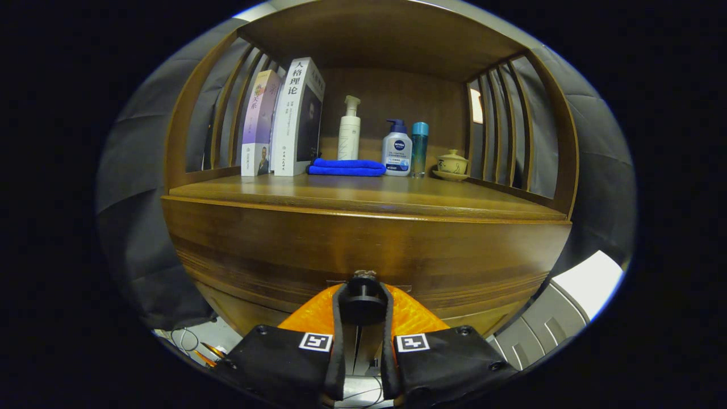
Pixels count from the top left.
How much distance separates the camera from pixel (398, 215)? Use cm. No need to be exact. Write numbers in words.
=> fifteen centimetres
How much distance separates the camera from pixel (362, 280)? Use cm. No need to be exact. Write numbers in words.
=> fourteen centimetres
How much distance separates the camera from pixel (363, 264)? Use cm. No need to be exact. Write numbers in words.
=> fifteen centimetres
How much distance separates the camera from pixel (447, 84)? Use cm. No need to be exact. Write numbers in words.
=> thirty-eight centimetres
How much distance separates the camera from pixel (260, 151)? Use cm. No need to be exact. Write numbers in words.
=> twenty-seven centimetres
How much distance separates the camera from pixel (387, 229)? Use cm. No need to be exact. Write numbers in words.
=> fourteen centimetres
